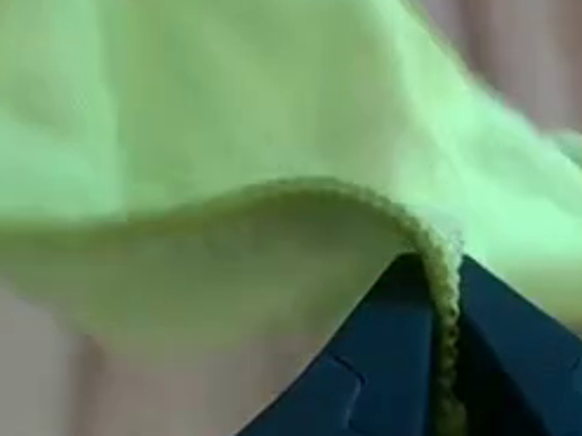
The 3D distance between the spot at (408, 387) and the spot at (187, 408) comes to 25.7 cm.
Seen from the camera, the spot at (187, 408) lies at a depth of 31.3 cm.
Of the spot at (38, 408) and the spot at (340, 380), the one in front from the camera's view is the spot at (340, 380).
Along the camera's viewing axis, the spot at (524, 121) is 32.6 cm out.
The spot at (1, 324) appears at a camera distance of 34.0 cm.
